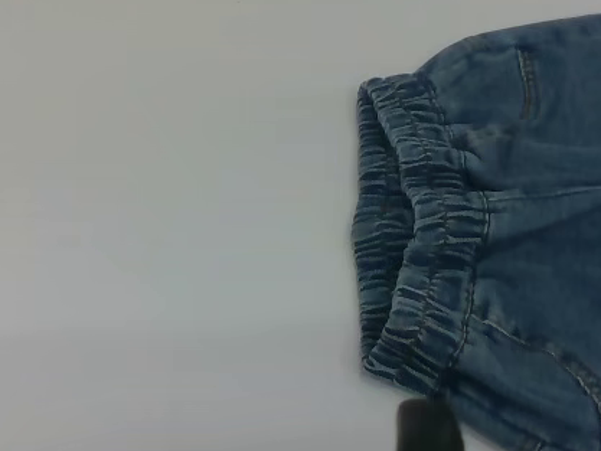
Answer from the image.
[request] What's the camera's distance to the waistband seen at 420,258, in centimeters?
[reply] About 50.0 cm.
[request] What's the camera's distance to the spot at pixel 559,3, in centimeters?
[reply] About 68.2 cm.
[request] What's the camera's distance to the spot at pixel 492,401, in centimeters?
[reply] About 46.0 cm.
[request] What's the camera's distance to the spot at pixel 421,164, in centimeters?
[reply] About 54.9 cm.
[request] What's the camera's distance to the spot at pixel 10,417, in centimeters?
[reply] About 46.6 cm.
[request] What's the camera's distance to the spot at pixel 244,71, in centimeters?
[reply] About 63.6 cm.
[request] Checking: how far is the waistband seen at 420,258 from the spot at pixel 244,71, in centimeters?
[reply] About 21.6 cm.
